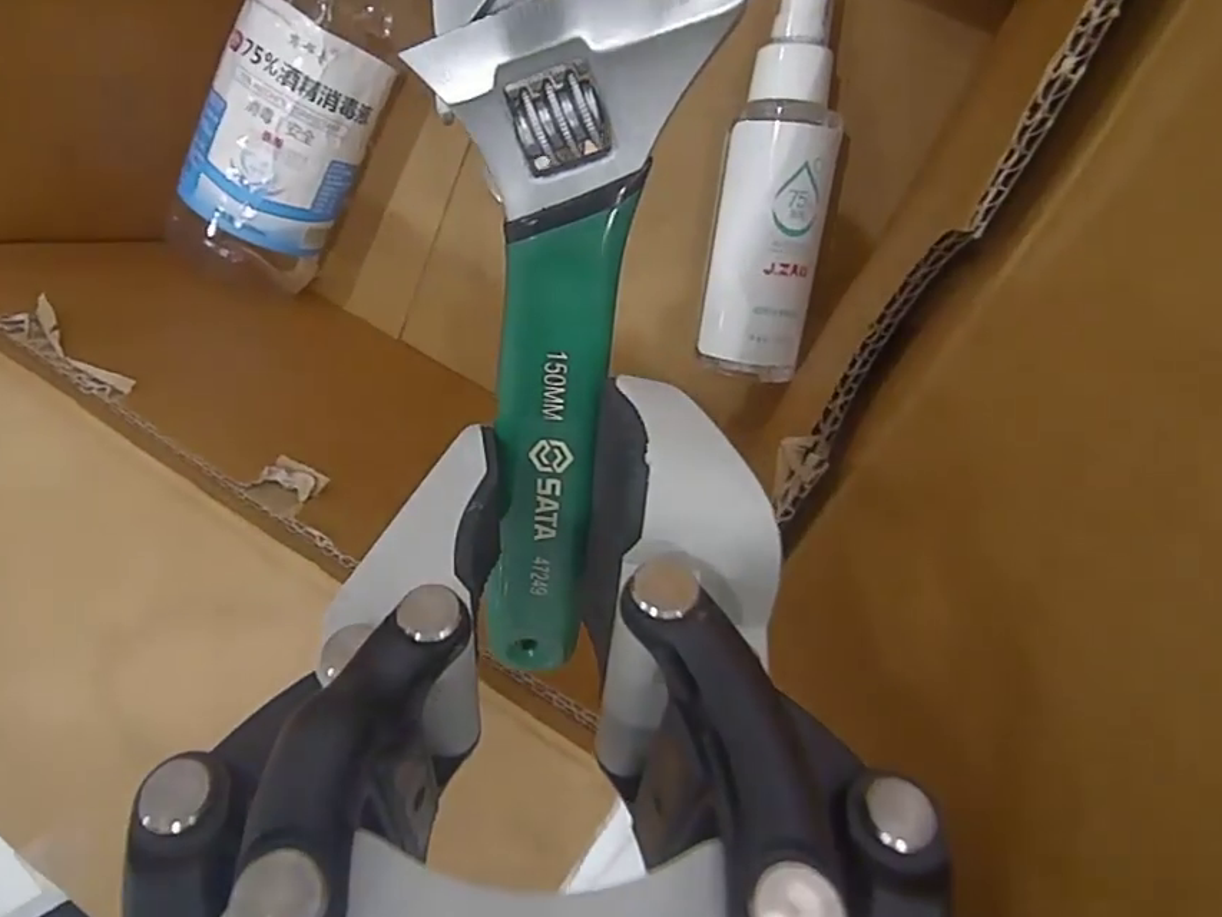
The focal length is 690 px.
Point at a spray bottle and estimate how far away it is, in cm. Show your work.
Location: (774, 197)
Edges: (726, 160), (832, 183)
Apparent size = √((832 − 726)² + (183 − 160)²) = 108 px
Physical size ≈ 3.8 cm
Depth = focal length × physical size / apparent size = 690 × 3.8 / 108 = 24.3 cm
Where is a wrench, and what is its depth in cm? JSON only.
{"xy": [568, 136], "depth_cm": 10.3}
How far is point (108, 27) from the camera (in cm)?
24.9
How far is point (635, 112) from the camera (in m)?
0.10
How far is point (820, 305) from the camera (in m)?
0.26
